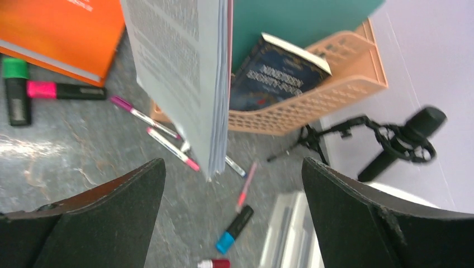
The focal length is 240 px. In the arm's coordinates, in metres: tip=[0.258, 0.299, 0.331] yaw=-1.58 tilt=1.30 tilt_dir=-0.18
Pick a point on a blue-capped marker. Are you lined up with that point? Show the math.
Blue-capped marker: pixel (226, 241)
Where the gripper would land if it went straight down: (139, 202)
Error right in the image ≈ 0.158 m
Error up in the image ≈ -0.065 m
Image right, in the arm's axes = (cos(yaw), sin(yaw)) = (cos(-1.58), sin(-1.58)) = (-0.009, -1.000)
Image up, in the arm's axes = (-sin(yaw), cos(yaw)) = (1.000, -0.009)
Move = error right × image right + error up × image up = 0.158 × (-0.009, -1.000) + (-0.065) × (1.000, -0.009) = (-0.066, -0.157) m
Goal = tip + move = (0.258, 0.299) + (-0.066, -0.157) = (0.192, 0.142) m
Distance to move = √((-0.066)² + (-0.157)²) = 0.170 m
Lined up (within 0.02 m)? 0.170 ≥ 0.02, so no
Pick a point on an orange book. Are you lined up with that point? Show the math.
Orange book: pixel (61, 33)
Where the gripper would land if it went straight down: (139, 202)
Error right in the image ≈ -0.161 m
Error up in the image ≈ 0.250 m
Image right, in the arm's axes = (cos(yaw), sin(yaw)) = (cos(-1.58), sin(-1.58)) = (-0.009, -1.000)
Image up, in the arm's axes = (-sin(yaw), cos(yaw)) = (1.000, -0.009)
Move = error right × image right + error up × image up = -0.161 × (-0.009, -1.000) + 0.250 × (1.000, -0.009) = (0.251, 0.159) m
Goal = tip + move = (0.258, 0.299) + (0.251, 0.159) = (0.509, 0.458) m
Distance to move = √(0.251² + 0.159²) = 0.297 m
Lined up (within 0.02 m)? 0.297 ≥ 0.02, so no
